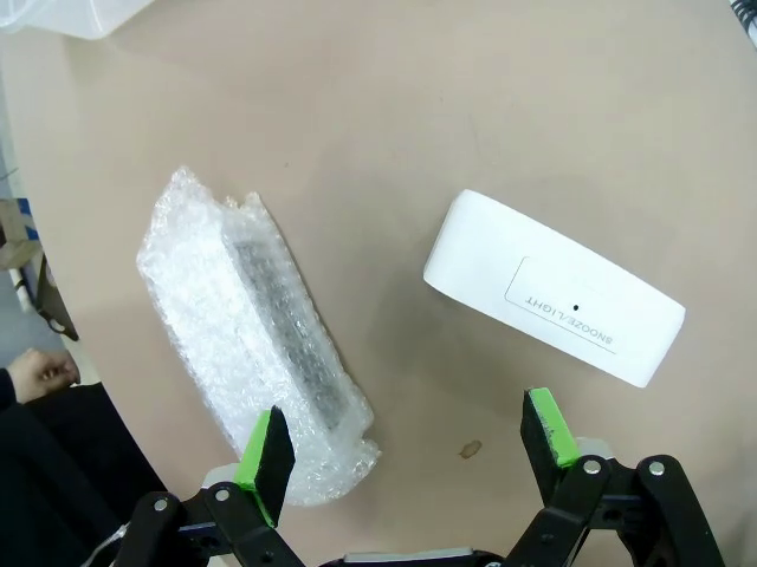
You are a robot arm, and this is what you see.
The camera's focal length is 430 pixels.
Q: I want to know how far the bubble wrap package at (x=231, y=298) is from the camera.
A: 18.9 centimetres
